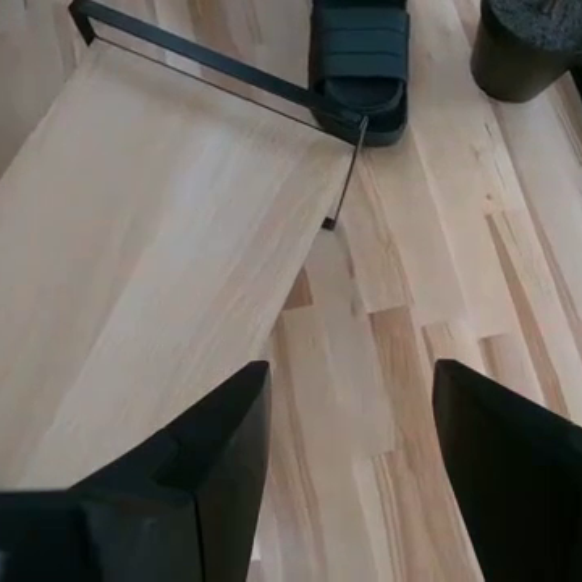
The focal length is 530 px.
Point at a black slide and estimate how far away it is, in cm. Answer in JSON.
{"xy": [358, 26], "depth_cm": 47.9}
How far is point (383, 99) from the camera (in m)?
0.479
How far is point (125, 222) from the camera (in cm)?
32.6
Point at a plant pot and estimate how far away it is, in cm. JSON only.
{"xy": [531, 49], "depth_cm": 44.2}
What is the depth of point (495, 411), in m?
0.080
